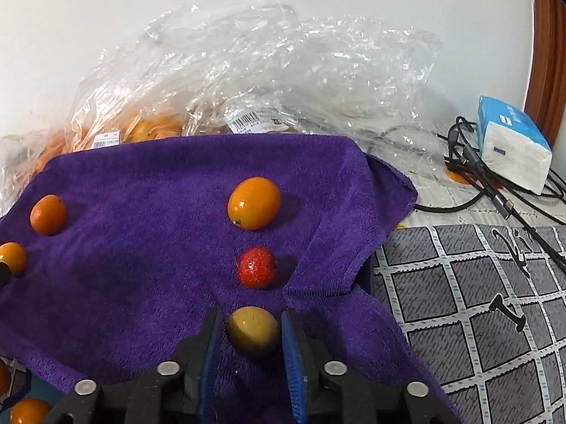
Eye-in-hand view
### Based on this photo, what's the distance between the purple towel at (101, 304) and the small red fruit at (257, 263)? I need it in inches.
Straight line: 4 inches.

